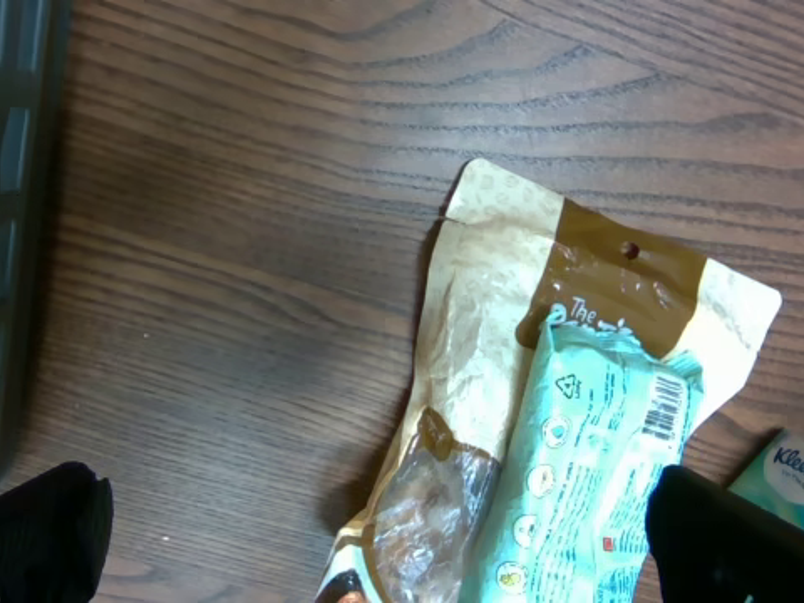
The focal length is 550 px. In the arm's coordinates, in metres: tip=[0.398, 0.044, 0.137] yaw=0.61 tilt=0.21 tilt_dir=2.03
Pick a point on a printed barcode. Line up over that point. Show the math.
Printed barcode: at (667, 402)
Where the gripper would land: (349, 297)
Error right in the image ≈ 0.126 m
Error up in the image ≈ -0.033 m
Image right, in the arm's axes = (cos(yaw), sin(yaw)) = (cos(0.61), sin(0.61)) = (0.820, 0.573)
Image up, in the arm's axes = (-sin(yaw), cos(yaw)) = (-0.573, 0.820)
Move = error right · image right + error up · image up = 0.126 · (0.820, 0.573) + (-0.033) · (-0.573, 0.820) = (0.122, 0.045) m
Goal = tip + move = (0.398, 0.044) + (0.122, 0.045) = (0.520, 0.089) m
Distance to move = √(0.122² + 0.045²) = 0.130 m
Lined up before moving (within 0.02 m)? 0.130 ≥ 0.02, so no
